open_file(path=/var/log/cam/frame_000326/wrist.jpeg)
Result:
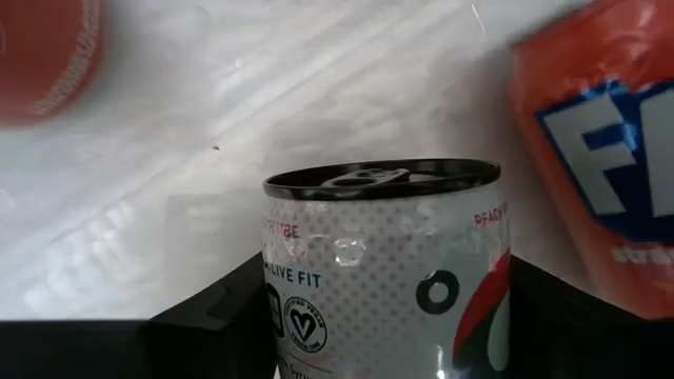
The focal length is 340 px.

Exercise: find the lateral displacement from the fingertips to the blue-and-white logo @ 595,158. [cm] Should be 4.9 cm right.
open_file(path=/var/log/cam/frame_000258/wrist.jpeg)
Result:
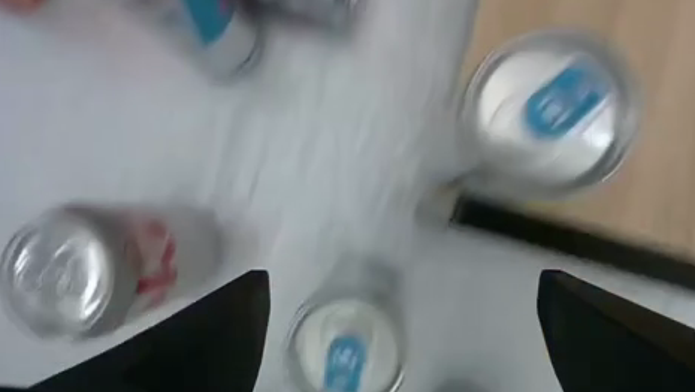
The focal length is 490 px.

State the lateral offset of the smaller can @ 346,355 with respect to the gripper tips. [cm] Roughly 1.4 cm left.
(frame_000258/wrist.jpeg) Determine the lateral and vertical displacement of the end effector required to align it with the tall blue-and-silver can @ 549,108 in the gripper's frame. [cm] Roughly 5.0 cm right and 3.2 cm up.
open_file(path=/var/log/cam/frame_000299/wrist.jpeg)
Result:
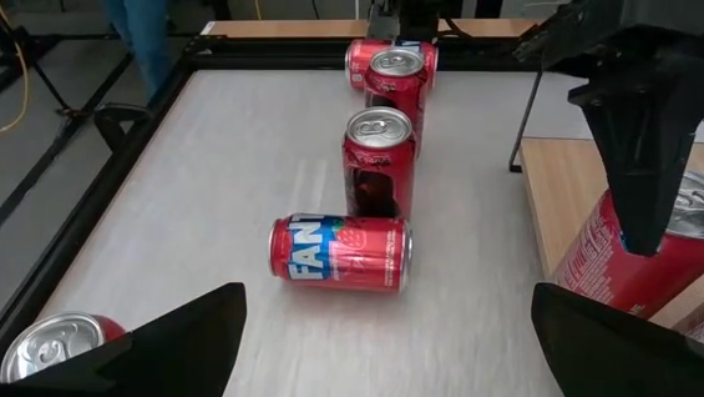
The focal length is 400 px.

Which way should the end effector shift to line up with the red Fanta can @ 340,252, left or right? left
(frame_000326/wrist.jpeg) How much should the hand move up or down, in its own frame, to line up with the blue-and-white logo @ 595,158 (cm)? Offset is 3.6 cm up.
